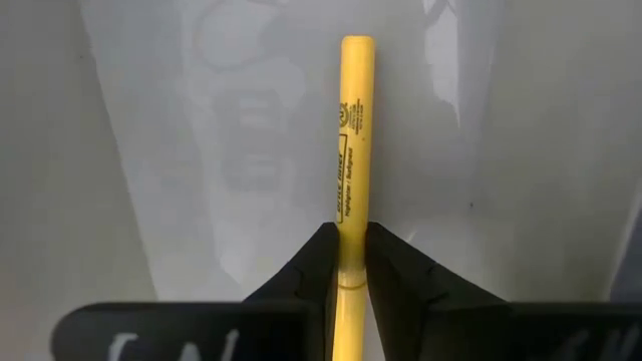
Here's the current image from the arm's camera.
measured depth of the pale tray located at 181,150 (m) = 0.112
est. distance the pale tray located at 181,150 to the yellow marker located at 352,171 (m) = 0.061
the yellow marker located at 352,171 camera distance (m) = 0.096
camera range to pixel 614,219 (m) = 0.104
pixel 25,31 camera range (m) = 0.085
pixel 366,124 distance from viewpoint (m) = 0.093
